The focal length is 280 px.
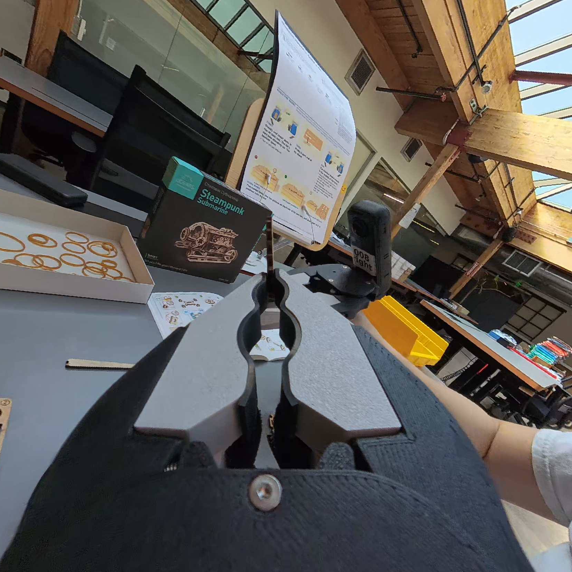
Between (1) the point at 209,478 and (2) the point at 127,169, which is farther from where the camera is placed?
(2) the point at 127,169

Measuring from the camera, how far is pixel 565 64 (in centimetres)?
445.4

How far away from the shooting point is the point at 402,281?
3.944 meters

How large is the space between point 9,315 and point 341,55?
528.0 cm

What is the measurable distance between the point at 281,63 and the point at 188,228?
1.321ft

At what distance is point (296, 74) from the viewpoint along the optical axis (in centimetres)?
61.4

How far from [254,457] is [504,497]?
0.365m

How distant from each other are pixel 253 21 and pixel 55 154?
11.418ft

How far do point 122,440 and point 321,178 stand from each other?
2.391 ft

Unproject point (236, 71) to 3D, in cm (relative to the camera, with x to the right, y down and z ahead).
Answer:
(-68.6, -285.0, 382.4)

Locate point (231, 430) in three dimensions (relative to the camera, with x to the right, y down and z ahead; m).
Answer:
(-0.014, 0.037, 0.069)

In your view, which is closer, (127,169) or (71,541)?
(71,541)

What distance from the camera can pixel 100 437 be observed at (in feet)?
0.195

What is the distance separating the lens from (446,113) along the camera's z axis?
487.0 centimetres

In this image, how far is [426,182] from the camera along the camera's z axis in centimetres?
486.8

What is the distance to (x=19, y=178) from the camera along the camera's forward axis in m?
0.440

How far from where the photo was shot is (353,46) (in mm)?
4239

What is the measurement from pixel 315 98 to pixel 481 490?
76.0 cm

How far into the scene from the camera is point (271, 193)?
632 mm

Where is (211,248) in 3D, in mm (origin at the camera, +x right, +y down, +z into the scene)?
(-137, -67, 500)
